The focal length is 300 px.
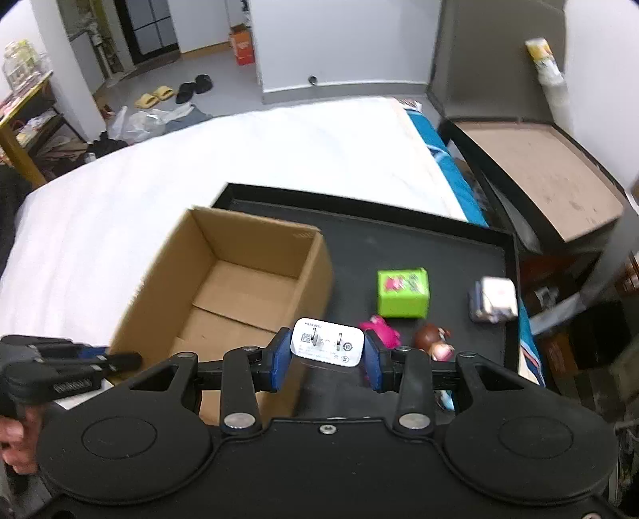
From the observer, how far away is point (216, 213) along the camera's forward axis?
29.1cm

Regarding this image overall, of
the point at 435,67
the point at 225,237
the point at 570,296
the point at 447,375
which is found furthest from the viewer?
the point at 435,67

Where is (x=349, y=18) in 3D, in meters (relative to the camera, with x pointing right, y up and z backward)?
(0.108, 1.188, -1.069)

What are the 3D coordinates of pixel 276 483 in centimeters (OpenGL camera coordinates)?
(-0.9, -3.7, -4.1)

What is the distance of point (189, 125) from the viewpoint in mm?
1337

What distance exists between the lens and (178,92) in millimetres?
1494

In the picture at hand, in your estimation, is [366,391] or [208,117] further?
[208,117]

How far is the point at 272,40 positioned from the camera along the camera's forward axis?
44.80 inches

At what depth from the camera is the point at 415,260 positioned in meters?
0.368

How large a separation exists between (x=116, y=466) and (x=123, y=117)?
154.7 cm

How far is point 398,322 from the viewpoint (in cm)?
32.8

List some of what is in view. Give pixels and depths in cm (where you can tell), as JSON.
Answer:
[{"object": "pink toy", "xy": [382, 333]}, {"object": "tray", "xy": [439, 256], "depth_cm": 37.0}, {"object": "green cube", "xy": [402, 292], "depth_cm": 29.5}, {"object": "brown-haired figurine", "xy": [433, 341], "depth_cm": 28.8}, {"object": "white Huawei charger", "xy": [328, 346], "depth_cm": 12.9}, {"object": "box", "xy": [240, 296], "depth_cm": 33.8}]

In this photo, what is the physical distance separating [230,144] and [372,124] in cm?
27.5

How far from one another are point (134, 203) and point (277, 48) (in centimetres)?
121.0

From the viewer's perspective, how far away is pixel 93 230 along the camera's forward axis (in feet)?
1.414

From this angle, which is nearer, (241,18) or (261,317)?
(261,317)

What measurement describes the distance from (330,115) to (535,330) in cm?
65.9

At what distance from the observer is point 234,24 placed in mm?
1792
